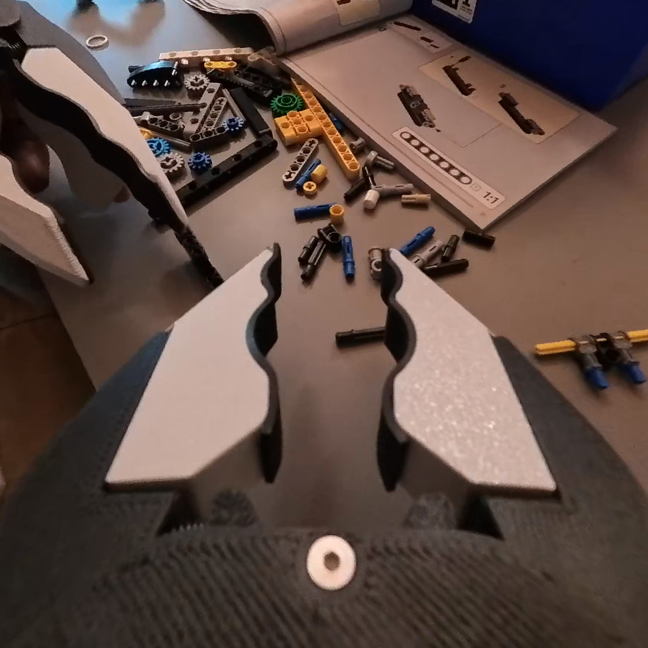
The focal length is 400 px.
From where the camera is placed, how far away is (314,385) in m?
0.177

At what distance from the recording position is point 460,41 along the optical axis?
0.948ft

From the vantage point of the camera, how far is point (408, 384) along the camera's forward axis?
0.081m

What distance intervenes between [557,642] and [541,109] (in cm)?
28.9

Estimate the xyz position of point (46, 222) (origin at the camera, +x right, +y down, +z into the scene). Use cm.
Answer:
(-9.7, -3.7, 14.0)

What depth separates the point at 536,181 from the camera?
0.217m

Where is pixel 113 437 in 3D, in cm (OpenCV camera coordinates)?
(-3.6, 1.9, 7.3)

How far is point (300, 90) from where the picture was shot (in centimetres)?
25.6

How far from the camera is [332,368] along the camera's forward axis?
0.591ft

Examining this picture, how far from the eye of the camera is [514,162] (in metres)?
0.224

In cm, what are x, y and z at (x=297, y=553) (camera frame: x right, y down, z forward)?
(-0.3, 2.8, 5.4)

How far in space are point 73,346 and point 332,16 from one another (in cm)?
27.2

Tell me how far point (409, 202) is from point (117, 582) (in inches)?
8.23

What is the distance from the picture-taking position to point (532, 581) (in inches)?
2.01

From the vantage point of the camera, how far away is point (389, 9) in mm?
284

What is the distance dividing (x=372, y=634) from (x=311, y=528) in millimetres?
114

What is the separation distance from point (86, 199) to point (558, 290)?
244mm

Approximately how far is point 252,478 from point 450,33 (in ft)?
1.160
